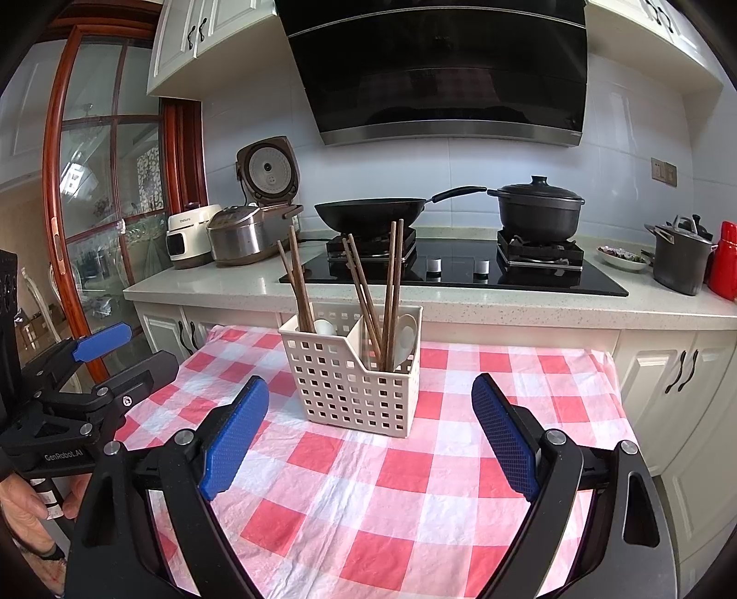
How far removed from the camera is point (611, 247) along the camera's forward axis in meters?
0.767

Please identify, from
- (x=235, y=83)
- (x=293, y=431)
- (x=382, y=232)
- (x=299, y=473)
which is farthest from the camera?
(x=235, y=83)

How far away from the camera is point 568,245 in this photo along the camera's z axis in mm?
575

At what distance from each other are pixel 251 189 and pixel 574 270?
1.174m

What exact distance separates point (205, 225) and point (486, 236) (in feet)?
3.451

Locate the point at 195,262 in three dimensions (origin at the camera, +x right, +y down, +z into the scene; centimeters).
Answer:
(-67.1, -16.0, 93.8)

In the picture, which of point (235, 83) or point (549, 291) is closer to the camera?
point (549, 291)

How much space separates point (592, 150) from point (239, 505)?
1.339 metres

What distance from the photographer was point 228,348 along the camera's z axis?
1.843ft

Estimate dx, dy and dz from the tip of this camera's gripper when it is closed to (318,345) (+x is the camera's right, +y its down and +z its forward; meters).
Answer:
(-0.056, 0.008, 0.172)

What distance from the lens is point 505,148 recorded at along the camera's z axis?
0.812 meters

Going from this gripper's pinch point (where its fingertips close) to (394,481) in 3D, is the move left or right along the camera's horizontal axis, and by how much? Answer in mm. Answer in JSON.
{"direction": "right", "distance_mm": 26}

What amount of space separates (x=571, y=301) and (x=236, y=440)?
54.8cm

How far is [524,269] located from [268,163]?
3.128ft

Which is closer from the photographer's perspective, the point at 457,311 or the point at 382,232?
the point at 457,311

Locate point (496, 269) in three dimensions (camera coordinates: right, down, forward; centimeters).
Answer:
(29.1, -8.1, 60.6)

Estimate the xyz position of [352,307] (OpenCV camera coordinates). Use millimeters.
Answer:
(-22, 4, 360)

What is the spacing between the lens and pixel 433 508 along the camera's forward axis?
0.761 feet

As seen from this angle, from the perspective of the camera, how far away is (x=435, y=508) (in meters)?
0.232

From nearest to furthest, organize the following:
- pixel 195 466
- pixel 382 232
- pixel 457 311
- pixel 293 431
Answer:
pixel 195 466 → pixel 293 431 → pixel 457 311 → pixel 382 232

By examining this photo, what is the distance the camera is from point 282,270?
750 millimetres

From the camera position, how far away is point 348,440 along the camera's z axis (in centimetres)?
33.2

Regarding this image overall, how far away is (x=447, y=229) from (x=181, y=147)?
1.365 meters

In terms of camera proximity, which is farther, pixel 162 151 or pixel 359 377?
pixel 162 151

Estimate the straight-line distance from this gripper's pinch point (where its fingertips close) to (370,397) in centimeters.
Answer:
19.3

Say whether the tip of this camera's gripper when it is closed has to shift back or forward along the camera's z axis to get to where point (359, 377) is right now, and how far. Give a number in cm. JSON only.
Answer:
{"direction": "forward", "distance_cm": 17.2}

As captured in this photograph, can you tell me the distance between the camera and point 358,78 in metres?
0.673
